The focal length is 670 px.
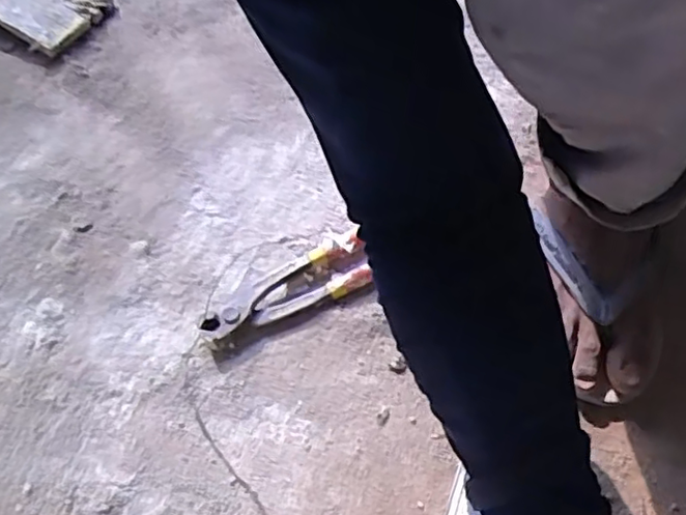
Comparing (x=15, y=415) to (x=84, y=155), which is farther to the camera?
(x=84, y=155)

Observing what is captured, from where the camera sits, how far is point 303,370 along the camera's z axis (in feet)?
1.686

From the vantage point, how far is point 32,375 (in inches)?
21.54

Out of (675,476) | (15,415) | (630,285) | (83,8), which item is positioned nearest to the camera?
(675,476)

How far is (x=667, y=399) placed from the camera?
1.484ft

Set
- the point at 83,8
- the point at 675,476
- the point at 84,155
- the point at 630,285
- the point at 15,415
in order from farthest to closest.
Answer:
the point at 83,8 > the point at 84,155 > the point at 15,415 > the point at 630,285 > the point at 675,476

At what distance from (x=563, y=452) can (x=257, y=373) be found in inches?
10.18

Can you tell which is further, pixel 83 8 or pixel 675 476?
pixel 83 8

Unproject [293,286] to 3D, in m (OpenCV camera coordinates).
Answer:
(-0.036, 0.027, 0.557)

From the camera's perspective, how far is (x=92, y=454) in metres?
0.501

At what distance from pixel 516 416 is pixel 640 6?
0.204 m

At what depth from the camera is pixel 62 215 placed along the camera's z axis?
2.077 ft

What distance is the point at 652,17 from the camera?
18.8cm

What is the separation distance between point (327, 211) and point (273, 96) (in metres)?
0.150

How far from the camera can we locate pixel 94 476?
19.32 inches

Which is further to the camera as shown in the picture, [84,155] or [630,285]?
[84,155]

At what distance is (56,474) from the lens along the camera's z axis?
1.626ft

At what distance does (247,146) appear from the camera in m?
0.650

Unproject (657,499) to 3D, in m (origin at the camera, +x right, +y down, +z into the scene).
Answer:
(0.213, 0.164, 0.413)

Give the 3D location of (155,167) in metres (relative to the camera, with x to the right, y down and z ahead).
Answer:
(-0.160, -0.075, 0.652)

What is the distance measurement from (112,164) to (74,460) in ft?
0.906

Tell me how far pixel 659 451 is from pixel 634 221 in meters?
0.161

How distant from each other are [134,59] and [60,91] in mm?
75
